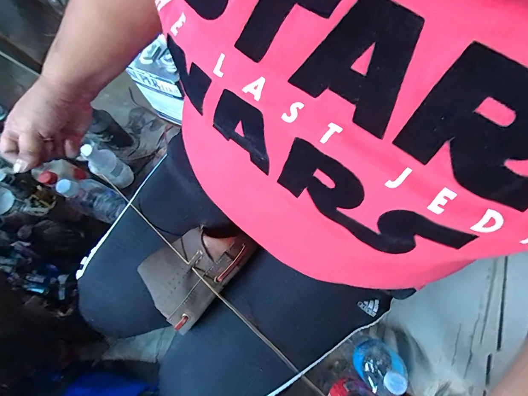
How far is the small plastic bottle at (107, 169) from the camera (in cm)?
73.3
